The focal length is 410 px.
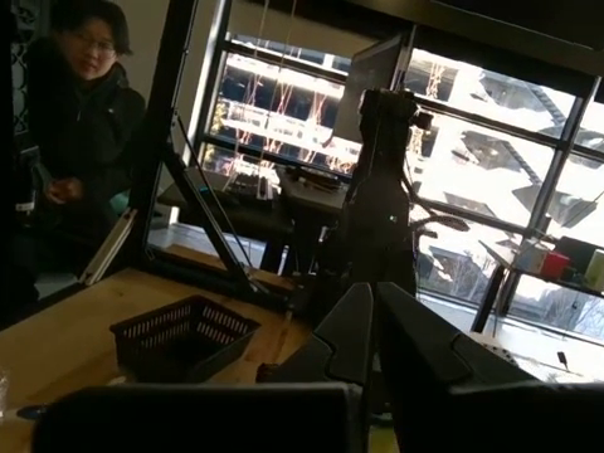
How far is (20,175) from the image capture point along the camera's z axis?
798 millimetres

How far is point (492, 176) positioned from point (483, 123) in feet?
1.470

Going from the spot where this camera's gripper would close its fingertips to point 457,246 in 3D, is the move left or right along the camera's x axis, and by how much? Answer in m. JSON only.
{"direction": "right", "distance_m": 1.330}

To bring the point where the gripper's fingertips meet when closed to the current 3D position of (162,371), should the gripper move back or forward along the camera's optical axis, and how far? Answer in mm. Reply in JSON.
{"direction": "forward", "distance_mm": 347}

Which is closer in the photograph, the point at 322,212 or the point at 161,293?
the point at 161,293

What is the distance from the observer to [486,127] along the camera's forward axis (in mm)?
3254

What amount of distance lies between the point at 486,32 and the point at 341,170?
5.004ft

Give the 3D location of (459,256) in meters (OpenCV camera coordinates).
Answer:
(1.375, 0.258, 3.422)

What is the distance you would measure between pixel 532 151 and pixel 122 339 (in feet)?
11.620

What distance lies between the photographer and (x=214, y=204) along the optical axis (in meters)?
0.856

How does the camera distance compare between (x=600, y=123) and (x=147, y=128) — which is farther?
(x=600, y=123)

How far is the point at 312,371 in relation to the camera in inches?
2.37

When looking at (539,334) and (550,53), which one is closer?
(550,53)

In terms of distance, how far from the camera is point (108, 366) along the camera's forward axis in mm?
488

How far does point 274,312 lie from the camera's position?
73.9cm

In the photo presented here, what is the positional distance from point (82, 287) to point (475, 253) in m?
3.299

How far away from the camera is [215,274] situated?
786mm

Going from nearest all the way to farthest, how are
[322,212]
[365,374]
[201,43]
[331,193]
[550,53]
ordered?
[365,374], [322,212], [331,193], [550,53], [201,43]

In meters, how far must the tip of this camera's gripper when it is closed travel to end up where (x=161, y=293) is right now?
0.654

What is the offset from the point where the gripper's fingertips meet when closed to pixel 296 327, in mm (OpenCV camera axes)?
(-29, 156, 598)

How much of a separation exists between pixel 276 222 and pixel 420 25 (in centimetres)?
281.6

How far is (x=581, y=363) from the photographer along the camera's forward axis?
9.797 feet

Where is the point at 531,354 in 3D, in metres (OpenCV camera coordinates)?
(1.752, 0.977, 2.937)

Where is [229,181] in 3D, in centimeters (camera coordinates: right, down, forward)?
(-22.8, -14.3, 133.6)

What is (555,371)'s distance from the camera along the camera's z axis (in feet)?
9.157

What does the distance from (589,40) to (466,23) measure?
3.012 feet

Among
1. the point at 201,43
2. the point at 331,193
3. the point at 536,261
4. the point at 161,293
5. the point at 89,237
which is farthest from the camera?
the point at 201,43
